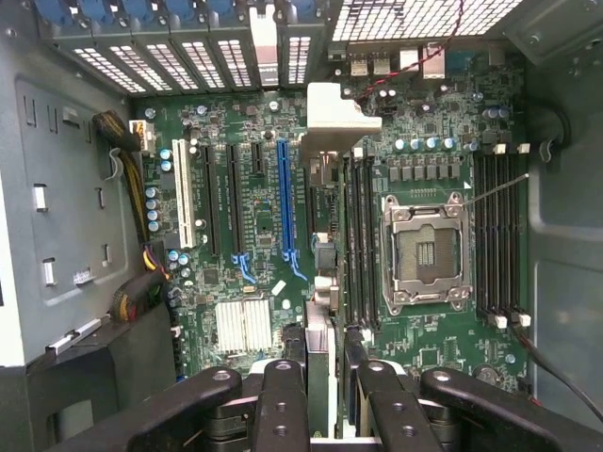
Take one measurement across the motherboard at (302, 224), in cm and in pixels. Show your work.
Actual size ≈ 31.7 cm
Endpoints: (149, 228), (526, 219)
Size in pixels = √((526 - 149)² + (228 - 219)²) = 377 px
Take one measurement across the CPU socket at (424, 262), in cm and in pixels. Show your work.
Actual size ≈ 8.4 cm
Endpoints: (422, 205), (427, 303)
Size in pixels = √((427 - 422)² + (303 - 205)²) = 98 px
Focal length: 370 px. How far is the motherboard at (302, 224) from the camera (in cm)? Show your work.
Depth = focal length × actual size / size in pixels = 370 × 31.7 / 377 = 31.1 cm
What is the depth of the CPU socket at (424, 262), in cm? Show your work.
Depth = focal length × actual size / size in pixels = 370 × 8.4 / 98 = 31.7 cm
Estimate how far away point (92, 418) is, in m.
0.190
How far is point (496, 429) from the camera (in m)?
0.088
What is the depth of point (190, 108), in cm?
30.0
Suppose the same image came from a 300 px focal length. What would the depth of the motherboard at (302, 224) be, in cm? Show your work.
Depth = focal length × actual size / size in pixels = 300 × 31.7 / 377 = 25.2 cm
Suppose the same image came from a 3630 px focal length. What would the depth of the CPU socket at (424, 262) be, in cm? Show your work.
Depth = focal length × actual size / size in pixels = 3630 × 8.4 / 98 = 311.1 cm
